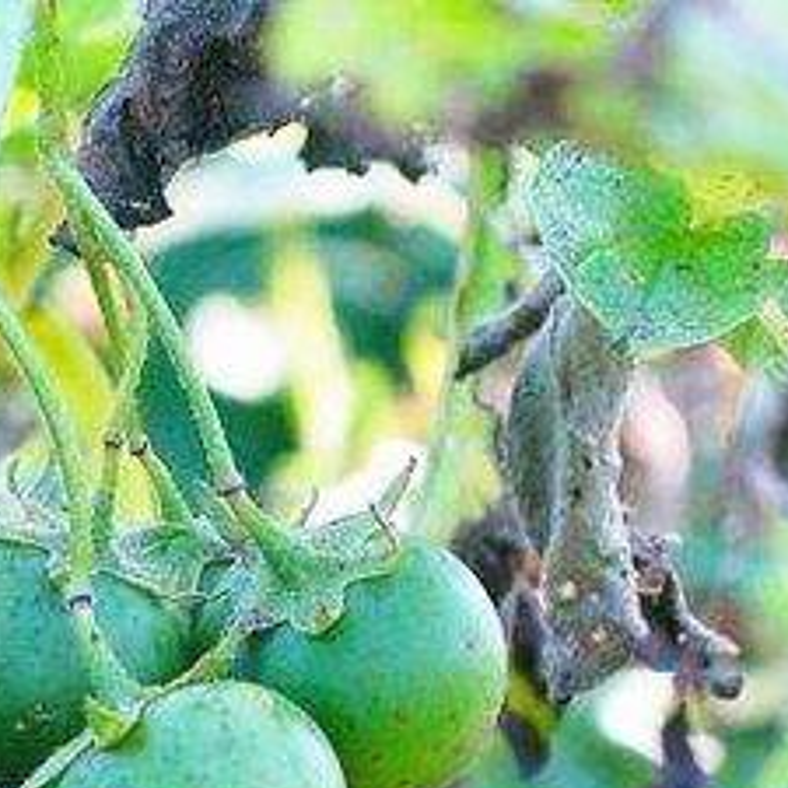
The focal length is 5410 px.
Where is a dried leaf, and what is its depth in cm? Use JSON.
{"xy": [590, 523], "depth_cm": 46.2}
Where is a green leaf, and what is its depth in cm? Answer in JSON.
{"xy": [649, 253], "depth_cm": 42.9}
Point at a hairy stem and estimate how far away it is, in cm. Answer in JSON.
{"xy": [71, 481], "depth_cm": 41.5}
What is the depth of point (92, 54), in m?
0.49
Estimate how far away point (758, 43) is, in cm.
30.2
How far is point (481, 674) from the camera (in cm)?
42.0
